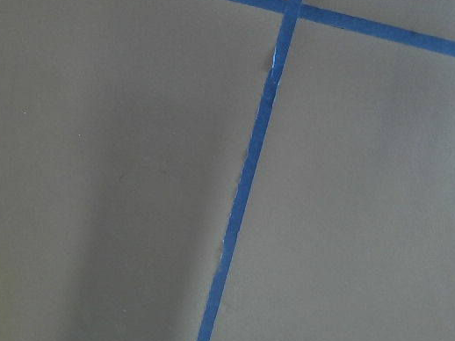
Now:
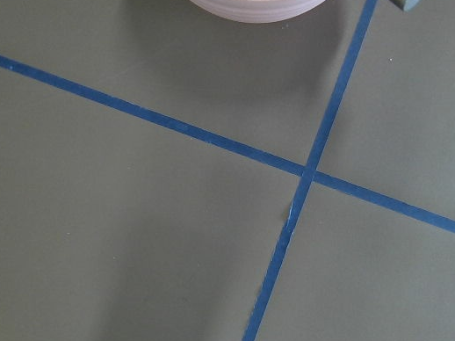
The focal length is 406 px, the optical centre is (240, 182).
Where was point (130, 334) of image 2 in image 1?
[111, 214]
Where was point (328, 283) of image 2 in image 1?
[324, 138]
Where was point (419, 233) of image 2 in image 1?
[431, 67]
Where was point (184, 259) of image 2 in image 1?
[157, 128]
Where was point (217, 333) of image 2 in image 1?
[204, 204]
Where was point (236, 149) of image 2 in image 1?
out of view
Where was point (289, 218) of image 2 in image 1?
[273, 66]
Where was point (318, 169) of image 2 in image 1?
[304, 1]
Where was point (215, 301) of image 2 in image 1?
[198, 170]
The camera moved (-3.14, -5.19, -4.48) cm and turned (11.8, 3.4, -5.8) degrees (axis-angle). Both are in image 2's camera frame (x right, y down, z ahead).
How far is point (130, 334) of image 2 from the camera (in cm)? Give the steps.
In image 1: (111, 214)
Lens distortion: small
With the camera's turn undone = (111, 214) rotated by (-11.8, -3.4, 5.8) degrees = (72, 287)
Disparity in x = 72 − 130 = -58 px
Pixels from centre = 72 − 240 = -168 px
Depth = (focal length × move right − pixels from centre × move ahead) ÷ disparity = (406 × (-3.14) − (-168) × (-4.48)) ÷ (-58) = (-1274.84 − 752.64) ÷ (-58) = -2027.48 ÷ (-58) = 35.0 cm
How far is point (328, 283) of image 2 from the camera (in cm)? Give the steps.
In image 1: (324, 138)
Lens distortion: small
With the camera's turn undone = (324, 138) rotated by (-11.8, -3.4, 5.8) degrees = (299, 229)
Disparity in y = 229 − 283 = -54 px
Pixels from centre = 229 − 182 = 47 px
Depth = (focal length × move down − pixels from centre × move ahead) ÷ disparity = (406 × (-5.19) − 47 × (-4.48)) ÷ (-54) = (-2107.14 − (-210.56)) ÷ (-54) = -1896.58 ÷ (-54) = 35.1 cm
